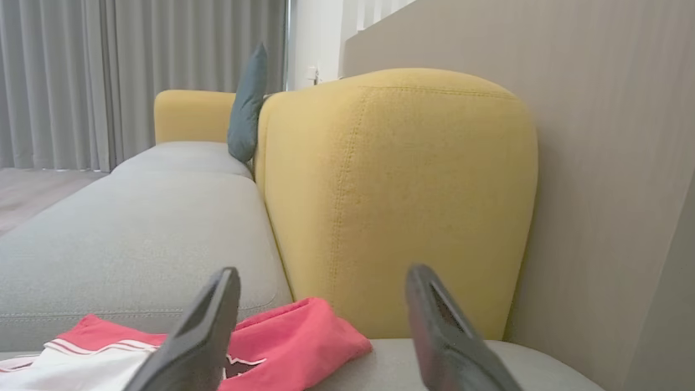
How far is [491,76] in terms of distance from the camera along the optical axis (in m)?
0.768

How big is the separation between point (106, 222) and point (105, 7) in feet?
10.361

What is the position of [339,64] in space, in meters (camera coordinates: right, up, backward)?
(-0.037, 0.547, -1.824)

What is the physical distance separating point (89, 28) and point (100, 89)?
1.471ft

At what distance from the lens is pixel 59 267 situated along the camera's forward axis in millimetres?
584

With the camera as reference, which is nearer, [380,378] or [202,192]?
[380,378]

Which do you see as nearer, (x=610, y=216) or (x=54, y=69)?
(x=610, y=216)

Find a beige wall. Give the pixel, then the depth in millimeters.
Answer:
[661,162], 455 millimeters

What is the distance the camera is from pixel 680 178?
434 millimetres

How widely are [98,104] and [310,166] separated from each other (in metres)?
3.332

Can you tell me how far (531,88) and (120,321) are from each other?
27.00 inches

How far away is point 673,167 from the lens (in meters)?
0.443

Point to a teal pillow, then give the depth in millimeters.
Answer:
(246,105), 1769 millimeters

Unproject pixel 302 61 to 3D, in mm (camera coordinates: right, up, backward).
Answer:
(-295, 862, -2785)

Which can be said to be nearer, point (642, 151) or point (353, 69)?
point (642, 151)

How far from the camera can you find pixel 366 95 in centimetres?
54.4

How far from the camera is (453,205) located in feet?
1.785

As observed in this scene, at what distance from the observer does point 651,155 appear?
1.537ft

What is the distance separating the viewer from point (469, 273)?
1.886 ft
